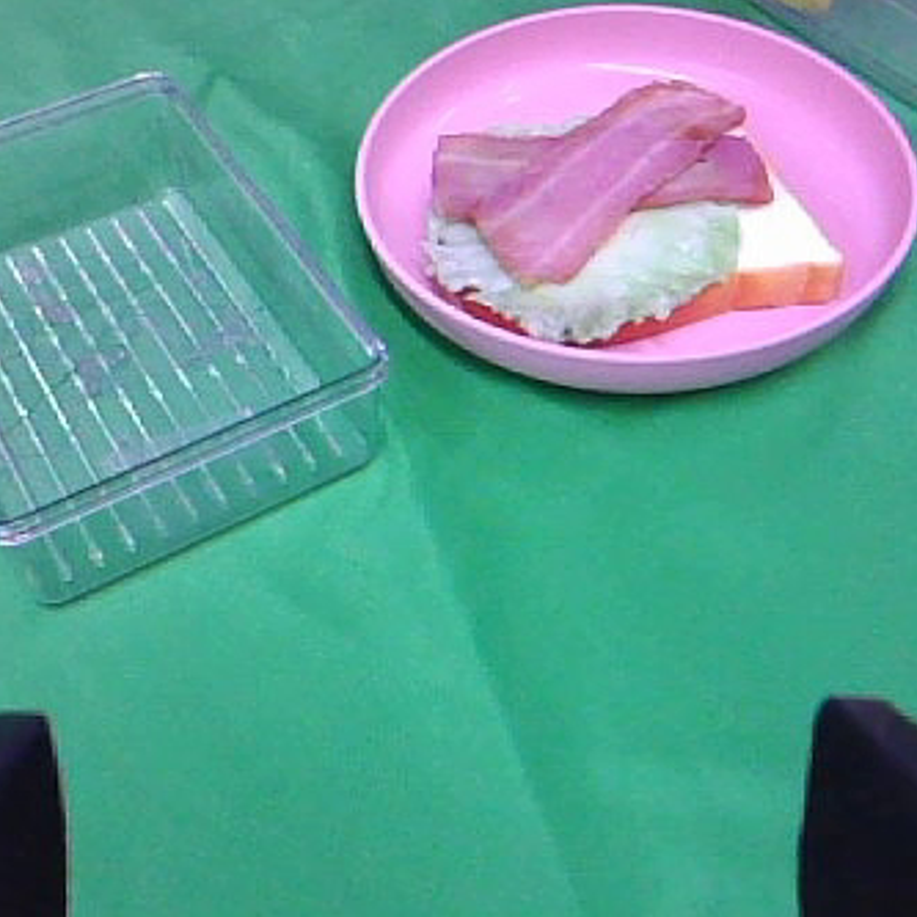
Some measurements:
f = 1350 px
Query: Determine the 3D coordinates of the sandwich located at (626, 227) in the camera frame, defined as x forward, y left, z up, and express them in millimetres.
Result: (497, -73, 79)
